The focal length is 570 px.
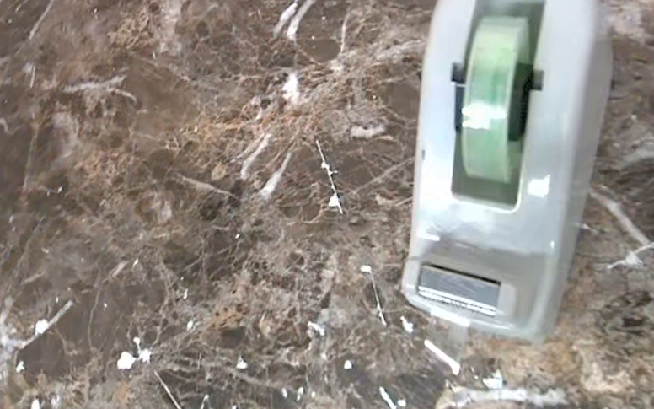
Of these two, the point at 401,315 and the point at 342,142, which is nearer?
the point at 401,315

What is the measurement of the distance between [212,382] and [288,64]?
0.142 meters

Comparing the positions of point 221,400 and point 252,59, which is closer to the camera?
point 221,400

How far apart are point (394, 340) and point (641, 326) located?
89 mm

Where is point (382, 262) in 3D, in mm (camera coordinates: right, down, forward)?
(23, 21, 236)

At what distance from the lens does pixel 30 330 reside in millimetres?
323

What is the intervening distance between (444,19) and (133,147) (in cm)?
19.3

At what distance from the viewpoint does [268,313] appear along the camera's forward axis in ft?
0.842

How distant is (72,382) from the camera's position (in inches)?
11.90

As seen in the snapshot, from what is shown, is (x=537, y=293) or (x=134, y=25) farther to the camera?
(x=134, y=25)

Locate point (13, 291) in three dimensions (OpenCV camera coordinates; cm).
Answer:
(-17.7, 4.4, 33.4)

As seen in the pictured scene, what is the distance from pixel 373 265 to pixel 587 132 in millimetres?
98

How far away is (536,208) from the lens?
0.178 metres

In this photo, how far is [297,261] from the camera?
0.834ft

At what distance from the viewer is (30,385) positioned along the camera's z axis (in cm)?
31.5

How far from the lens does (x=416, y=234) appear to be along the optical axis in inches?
7.98

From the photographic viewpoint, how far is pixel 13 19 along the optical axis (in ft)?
1.255
